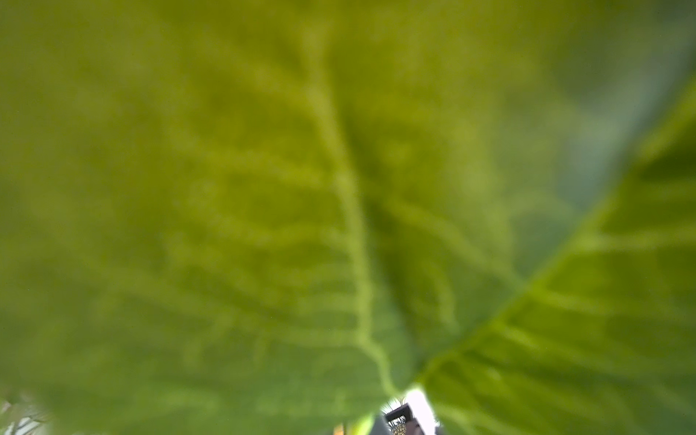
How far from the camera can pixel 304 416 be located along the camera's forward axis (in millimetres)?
60

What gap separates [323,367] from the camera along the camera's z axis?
2.57 inches

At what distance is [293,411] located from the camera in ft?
0.214

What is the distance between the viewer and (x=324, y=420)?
60 mm
